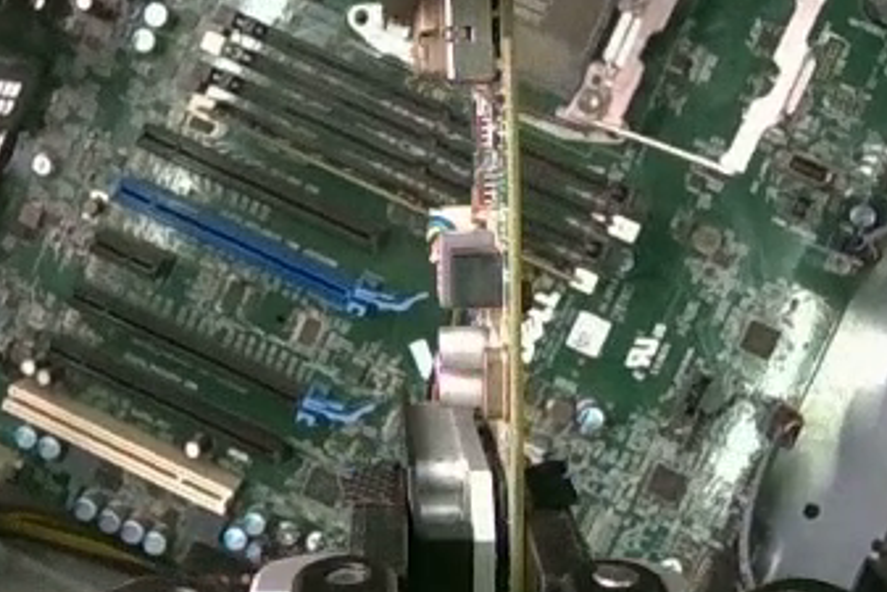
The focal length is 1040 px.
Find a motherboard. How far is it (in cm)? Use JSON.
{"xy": [193, 338], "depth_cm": 36.2}
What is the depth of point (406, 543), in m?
0.122
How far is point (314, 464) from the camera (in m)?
0.362
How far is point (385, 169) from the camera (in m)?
0.357
